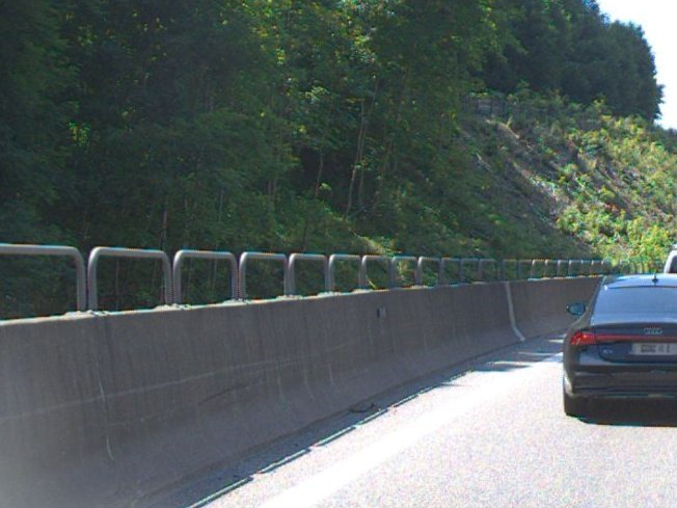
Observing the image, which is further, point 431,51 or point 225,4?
point 431,51

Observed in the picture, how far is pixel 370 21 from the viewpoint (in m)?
67.2

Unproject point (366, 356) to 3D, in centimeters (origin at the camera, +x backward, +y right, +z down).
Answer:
(-1908, 31, 111)

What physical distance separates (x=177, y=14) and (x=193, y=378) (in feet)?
120

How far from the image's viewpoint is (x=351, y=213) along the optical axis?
78994 mm

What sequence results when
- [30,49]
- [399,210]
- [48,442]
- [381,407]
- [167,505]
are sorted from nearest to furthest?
[48,442] → [167,505] → [381,407] → [30,49] → [399,210]

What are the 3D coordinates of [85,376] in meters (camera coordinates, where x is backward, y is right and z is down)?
(-10.34, -1.49, 0.70)

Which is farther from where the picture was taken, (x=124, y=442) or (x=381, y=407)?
(x=381, y=407)

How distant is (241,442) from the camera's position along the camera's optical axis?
13078 mm

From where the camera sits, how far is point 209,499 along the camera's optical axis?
10.9 metres

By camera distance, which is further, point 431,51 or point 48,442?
point 431,51

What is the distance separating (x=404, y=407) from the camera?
58.2 feet

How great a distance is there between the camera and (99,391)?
34.5 ft

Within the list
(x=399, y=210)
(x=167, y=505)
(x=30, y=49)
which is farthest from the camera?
(x=399, y=210)

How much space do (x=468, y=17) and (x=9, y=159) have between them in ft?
142

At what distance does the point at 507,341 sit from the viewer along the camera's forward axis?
30030mm

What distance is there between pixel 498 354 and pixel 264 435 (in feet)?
47.1

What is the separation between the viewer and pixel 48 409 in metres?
9.65

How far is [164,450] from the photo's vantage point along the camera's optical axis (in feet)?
37.6

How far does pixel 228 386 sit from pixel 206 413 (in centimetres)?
69

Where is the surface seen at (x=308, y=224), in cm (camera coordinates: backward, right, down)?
(-7081, -118, -115)

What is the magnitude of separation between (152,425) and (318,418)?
4.46 meters

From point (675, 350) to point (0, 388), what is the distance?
28.0 ft
